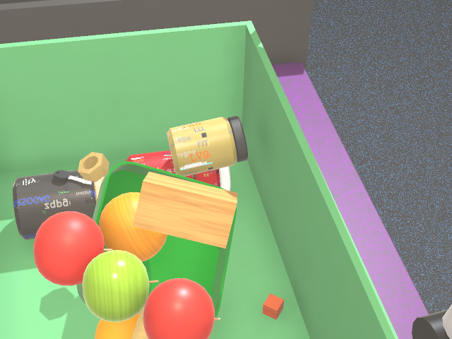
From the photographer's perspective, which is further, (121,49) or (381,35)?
(381,35)

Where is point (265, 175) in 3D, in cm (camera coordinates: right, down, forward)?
(5.5, 0.8, 97.7)

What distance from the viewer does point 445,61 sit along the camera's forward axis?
2503 millimetres

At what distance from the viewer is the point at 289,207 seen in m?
0.866

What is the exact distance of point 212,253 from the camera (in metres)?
0.885

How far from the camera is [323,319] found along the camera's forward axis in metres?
0.778

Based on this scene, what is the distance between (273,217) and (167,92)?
24.5 centimetres

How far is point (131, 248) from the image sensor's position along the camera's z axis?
77.9cm

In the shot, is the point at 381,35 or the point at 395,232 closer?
the point at 395,232

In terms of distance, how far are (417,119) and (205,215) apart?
166.6 centimetres

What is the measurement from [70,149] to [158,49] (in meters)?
0.215

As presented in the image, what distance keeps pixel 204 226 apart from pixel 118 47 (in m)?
0.345

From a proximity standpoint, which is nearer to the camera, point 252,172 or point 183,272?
point 183,272

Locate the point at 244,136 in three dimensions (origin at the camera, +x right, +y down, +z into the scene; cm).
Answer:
(2.4, -4.3, 91.3)

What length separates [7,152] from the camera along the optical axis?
1036 mm

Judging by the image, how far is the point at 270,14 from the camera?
1.225 meters

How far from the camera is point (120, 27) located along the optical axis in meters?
1.184

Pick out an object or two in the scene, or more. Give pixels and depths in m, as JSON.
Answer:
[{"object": "nut", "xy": [93, 167], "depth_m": 0.843}]
